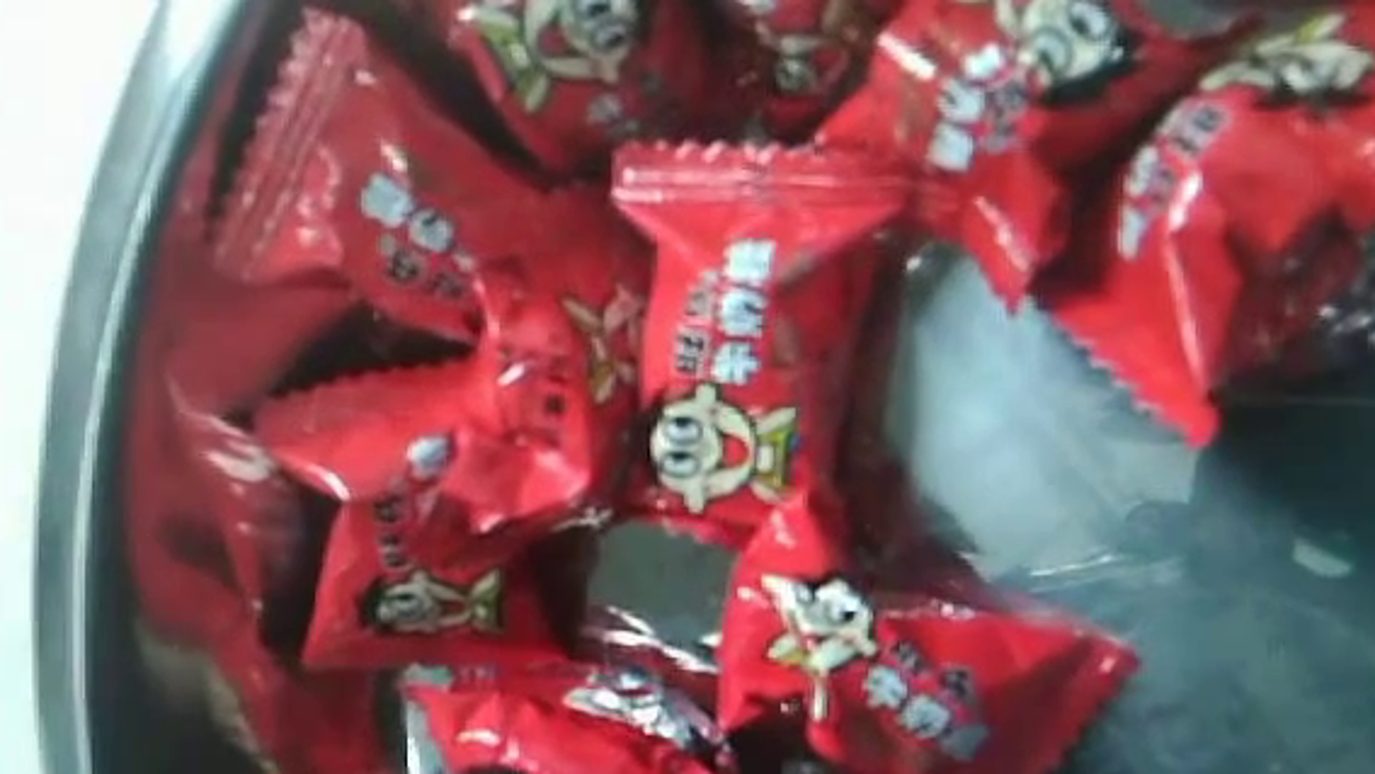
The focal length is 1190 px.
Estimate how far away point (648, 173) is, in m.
0.11
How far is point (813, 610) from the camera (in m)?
0.11
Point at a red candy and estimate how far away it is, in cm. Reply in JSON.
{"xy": [946, 702], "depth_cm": 10.7}
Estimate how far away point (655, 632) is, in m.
0.14
